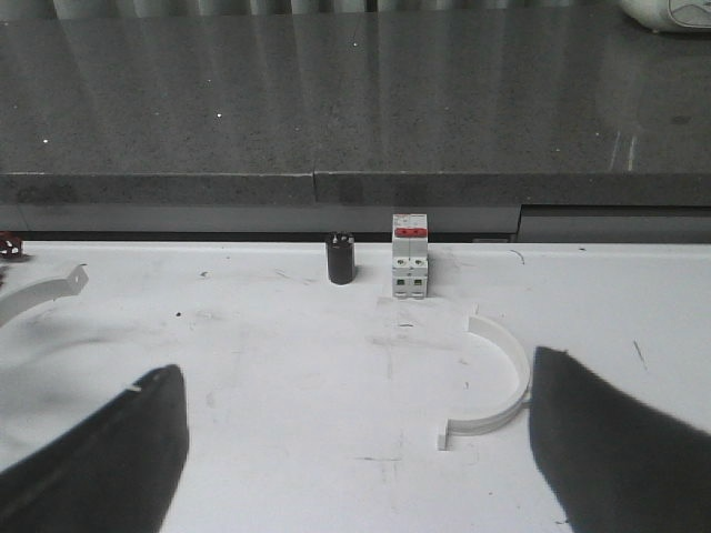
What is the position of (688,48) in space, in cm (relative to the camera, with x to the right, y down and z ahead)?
(50.4, -30.8, 82.6)

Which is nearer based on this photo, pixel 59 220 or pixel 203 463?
pixel 203 463

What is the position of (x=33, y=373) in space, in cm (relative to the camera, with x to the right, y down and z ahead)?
(-29.3, 11.0, 50.8)

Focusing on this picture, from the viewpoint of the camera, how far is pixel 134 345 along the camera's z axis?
1.740 feet

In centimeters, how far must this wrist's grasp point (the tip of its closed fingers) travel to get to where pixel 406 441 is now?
34.2

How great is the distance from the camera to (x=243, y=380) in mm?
492

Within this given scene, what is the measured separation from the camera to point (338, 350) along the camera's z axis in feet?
1.687

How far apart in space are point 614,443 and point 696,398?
45.2 cm

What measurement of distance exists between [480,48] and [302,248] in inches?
18.69

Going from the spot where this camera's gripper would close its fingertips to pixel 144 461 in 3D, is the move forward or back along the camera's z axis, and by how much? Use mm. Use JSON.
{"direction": "back", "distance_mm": 21}

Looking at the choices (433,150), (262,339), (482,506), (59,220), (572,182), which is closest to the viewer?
(482,506)

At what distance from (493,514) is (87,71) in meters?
0.853

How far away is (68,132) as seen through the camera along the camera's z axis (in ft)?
2.282

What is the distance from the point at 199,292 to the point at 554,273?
380 mm

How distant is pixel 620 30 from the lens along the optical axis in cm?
91.2

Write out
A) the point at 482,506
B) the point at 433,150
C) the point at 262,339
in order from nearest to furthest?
the point at 482,506
the point at 262,339
the point at 433,150

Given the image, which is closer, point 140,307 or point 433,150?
point 140,307

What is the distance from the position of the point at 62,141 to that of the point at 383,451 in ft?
1.766

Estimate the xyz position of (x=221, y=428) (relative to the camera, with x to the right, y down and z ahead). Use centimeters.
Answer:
(-10.7, 14.4, 45.4)

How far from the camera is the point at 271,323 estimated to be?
0.546 m

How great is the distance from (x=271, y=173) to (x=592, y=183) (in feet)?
1.098

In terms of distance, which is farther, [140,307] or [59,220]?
[59,220]

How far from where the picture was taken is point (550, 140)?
2.016ft

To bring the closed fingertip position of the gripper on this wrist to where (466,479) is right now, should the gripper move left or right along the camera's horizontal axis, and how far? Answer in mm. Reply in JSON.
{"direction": "right", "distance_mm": 82}

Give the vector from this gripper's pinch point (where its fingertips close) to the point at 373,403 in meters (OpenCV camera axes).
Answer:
(0.016, 0.096, 0.349)

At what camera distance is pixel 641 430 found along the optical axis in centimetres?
8.3

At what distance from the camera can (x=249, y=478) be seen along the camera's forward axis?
1.369 ft
